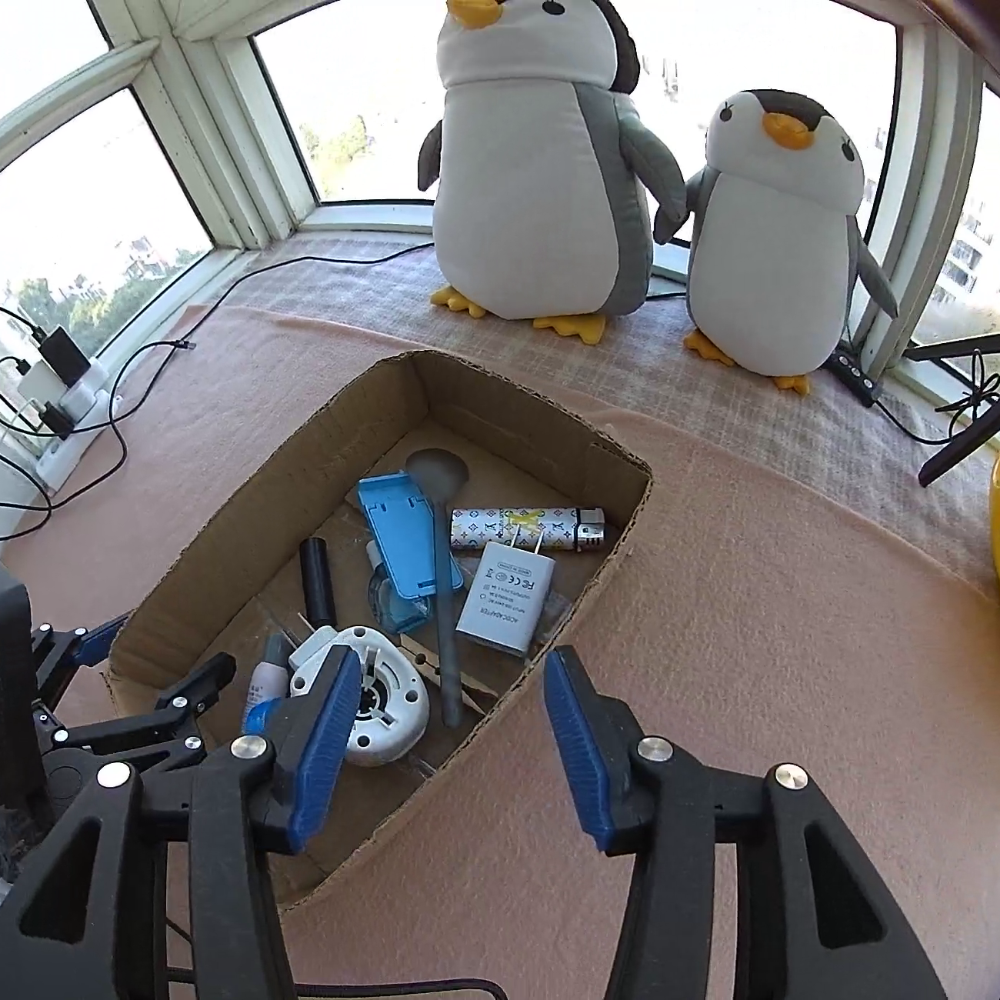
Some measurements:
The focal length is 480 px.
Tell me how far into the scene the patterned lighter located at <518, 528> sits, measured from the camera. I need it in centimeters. Estimated at 24.1 cm.
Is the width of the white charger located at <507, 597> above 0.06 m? Nope.
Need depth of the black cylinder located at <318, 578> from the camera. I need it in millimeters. The camera is 257 mm from the black cylinder located at <318, 578>.
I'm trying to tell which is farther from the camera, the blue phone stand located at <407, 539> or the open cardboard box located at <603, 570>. That would be the blue phone stand.
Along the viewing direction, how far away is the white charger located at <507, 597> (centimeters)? Close to 21.6 cm.
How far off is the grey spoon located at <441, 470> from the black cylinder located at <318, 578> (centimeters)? Roughly 9.2 cm in a straight line.
